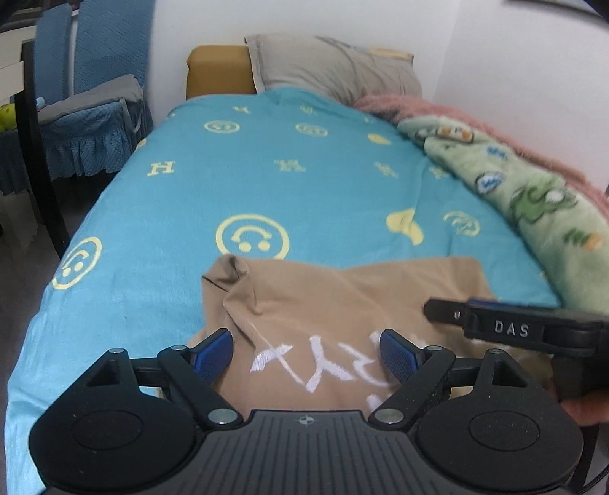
**Question:** How far off is the spot at pixel 378,134 from whoever took this picture?
**Answer:** 724mm

**Question:** Which is farther out, the spot at pixel 318,246 or the spot at pixel 181,131?
**Answer:** The spot at pixel 181,131

**Question:** Is the turquoise smiley-print bed sheet located at 228,183 less than 200mm from the camera? Yes or no?
**Answer:** No

**Question:** How far is the spot at pixel 83,279 from me, looking through this camera?
**Answer:** 213mm

